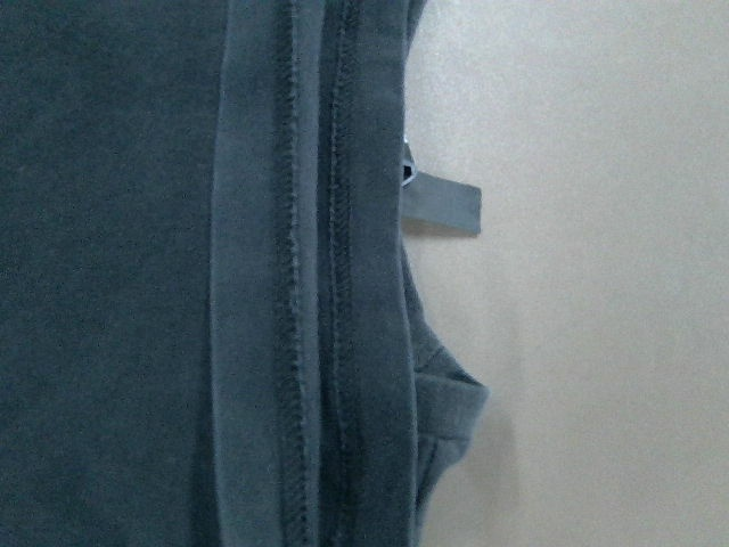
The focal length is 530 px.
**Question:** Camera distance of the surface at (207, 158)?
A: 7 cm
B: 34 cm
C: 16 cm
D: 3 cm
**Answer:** C: 16 cm

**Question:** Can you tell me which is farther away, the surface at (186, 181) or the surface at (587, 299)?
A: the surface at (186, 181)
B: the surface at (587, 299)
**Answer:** B: the surface at (587, 299)

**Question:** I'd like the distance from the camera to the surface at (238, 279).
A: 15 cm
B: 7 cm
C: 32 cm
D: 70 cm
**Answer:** A: 15 cm

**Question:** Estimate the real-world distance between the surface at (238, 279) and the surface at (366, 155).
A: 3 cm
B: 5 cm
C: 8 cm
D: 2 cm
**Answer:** B: 5 cm

